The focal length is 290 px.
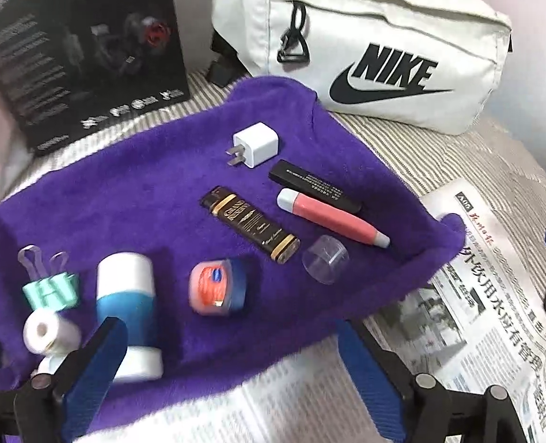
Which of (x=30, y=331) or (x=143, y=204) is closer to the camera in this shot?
(x=30, y=331)

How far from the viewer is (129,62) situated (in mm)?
253

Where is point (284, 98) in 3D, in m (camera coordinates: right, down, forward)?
(0.014, -0.121, 0.269)

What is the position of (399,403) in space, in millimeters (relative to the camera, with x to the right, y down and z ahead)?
(37, 49, 64)

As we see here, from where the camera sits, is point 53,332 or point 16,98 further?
point 16,98

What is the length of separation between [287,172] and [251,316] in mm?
119

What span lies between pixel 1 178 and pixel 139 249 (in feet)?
0.733

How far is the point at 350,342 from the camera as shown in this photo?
0.338ft

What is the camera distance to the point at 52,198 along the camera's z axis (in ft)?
0.679

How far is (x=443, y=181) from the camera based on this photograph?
0.881 ft

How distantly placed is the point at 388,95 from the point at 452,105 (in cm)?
8.8

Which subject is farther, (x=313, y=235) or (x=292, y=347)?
(x=313, y=235)

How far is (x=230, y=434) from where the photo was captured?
0.138m

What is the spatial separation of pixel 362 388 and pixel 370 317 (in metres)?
0.104

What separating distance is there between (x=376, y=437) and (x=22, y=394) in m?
0.186

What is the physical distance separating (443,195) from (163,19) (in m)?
0.328

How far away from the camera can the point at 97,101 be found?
0.267 m

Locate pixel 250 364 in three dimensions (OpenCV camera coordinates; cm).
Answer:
(-1.0, 7.2, 13.3)

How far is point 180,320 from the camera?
174 mm

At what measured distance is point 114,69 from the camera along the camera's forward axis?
249 mm

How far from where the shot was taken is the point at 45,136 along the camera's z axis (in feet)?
0.840
